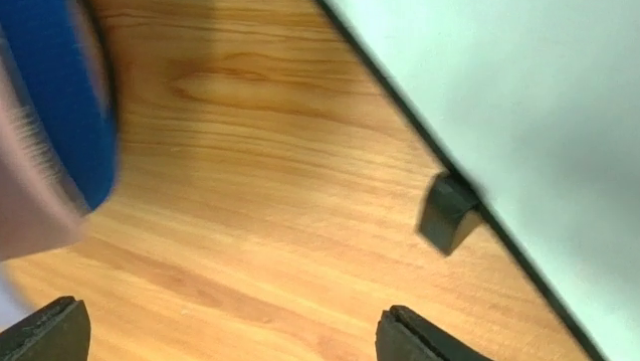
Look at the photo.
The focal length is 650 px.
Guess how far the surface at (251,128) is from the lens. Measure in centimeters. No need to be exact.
26
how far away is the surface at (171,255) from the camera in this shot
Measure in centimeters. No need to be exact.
30
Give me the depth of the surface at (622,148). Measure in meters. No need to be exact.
0.14
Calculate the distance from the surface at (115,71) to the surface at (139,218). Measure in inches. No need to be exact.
3
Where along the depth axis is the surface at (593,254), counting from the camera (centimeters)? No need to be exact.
16
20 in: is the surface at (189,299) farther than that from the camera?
No.
